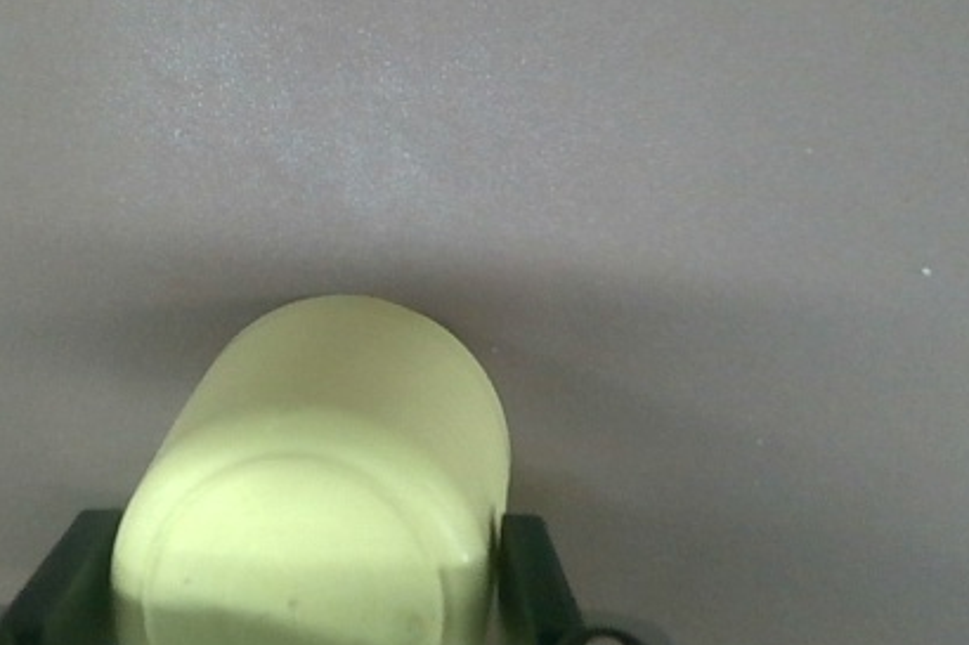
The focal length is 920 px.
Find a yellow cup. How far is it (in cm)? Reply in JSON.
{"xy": [303, 582], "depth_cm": 13.0}
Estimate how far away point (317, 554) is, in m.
0.130
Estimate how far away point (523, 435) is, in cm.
20.9
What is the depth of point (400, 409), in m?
0.144
